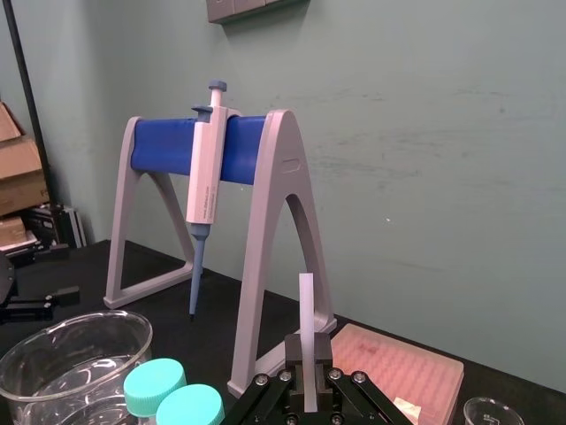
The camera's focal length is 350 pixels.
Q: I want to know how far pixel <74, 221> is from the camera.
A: 1.534 m from the camera.
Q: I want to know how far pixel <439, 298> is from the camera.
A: 0.671 m from the camera.
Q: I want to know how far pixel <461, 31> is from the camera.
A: 0.542 m from the camera.
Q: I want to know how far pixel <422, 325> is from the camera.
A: 0.708 m from the camera.
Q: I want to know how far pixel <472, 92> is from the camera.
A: 0.553 m from the camera.
